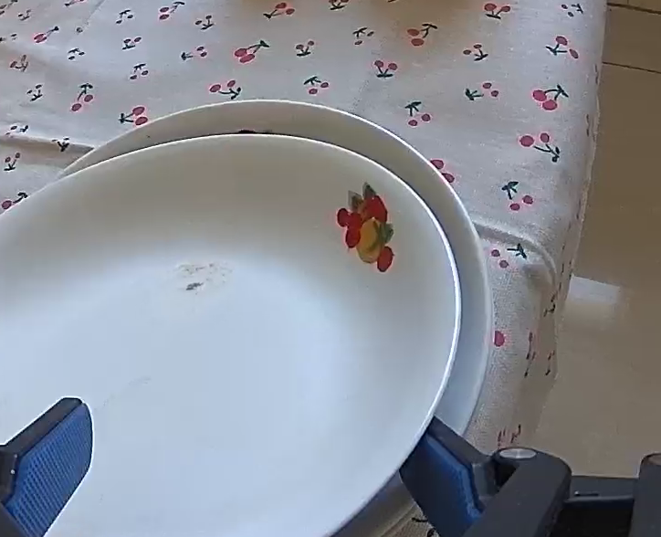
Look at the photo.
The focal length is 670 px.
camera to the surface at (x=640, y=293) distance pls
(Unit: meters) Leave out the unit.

0.807

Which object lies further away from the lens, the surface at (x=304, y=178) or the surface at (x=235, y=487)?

surface at (x=304, y=178)

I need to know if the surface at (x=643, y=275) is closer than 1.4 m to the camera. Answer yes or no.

Yes

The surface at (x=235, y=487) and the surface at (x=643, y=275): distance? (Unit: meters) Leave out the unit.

0.793

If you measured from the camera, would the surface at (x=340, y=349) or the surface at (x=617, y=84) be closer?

surface at (x=340, y=349)

